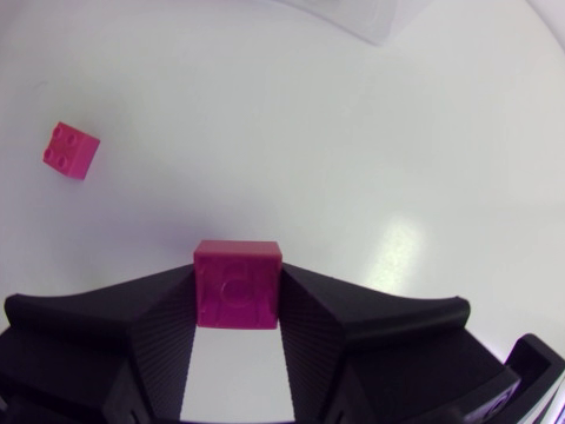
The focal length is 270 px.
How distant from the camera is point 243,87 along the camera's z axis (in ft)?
0.521

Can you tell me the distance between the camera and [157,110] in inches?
6.04

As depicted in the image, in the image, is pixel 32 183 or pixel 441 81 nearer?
pixel 32 183

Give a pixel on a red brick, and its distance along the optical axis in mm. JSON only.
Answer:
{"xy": [237, 283], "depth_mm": 90}

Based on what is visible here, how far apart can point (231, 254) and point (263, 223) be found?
0.233ft

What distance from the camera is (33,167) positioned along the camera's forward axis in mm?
142

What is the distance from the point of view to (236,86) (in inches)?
6.24

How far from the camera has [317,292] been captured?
0.065m

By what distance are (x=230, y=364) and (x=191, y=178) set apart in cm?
12.6

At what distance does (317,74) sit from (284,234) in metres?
0.108

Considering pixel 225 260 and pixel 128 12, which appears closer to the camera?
pixel 225 260

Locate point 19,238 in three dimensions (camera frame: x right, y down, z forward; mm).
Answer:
(-215, 27, 141)

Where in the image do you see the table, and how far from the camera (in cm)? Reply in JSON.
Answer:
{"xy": [406, 140], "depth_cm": 16.9}

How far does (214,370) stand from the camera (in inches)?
6.17

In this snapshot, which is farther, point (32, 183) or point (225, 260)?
point (32, 183)

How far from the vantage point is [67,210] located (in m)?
0.146

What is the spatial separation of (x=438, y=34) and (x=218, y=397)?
0.351 meters

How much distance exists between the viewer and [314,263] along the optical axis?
0.163m

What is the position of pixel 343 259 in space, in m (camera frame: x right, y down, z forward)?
(0.039, 0.030, 0.164)
